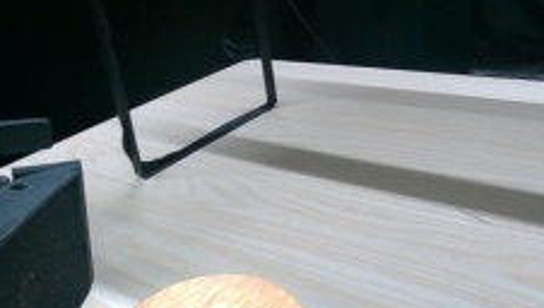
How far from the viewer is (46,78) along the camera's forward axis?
126.9 centimetres

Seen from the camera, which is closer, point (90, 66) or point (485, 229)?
point (485, 229)

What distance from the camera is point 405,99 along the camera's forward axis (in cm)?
59.0

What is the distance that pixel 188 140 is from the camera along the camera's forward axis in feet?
1.849

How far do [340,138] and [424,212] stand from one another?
0.158 meters

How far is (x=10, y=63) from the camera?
1.185m

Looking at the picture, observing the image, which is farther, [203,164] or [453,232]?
[203,164]

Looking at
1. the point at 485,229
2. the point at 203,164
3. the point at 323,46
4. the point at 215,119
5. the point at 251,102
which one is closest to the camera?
the point at 485,229

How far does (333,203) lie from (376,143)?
4.48 inches

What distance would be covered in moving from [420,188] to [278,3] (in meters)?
1.488

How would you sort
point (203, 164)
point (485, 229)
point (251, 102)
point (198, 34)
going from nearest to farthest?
point (485, 229) → point (203, 164) → point (251, 102) → point (198, 34)

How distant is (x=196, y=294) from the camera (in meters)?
0.191

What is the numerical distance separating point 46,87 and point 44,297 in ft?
4.305

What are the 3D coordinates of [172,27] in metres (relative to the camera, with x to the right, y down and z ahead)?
(-0.307, -0.391, 1.625)

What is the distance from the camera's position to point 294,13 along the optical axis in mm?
1847

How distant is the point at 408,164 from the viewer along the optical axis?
44.4 cm

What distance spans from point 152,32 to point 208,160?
1.150 m

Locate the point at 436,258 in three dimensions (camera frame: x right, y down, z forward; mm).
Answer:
(104, 66, 326)

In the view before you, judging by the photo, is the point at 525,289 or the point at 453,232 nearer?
the point at 525,289

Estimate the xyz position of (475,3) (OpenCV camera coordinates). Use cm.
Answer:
(90.3, -66.7, 227.6)

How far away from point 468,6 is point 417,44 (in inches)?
21.48

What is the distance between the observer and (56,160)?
1.829ft

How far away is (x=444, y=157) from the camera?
447mm
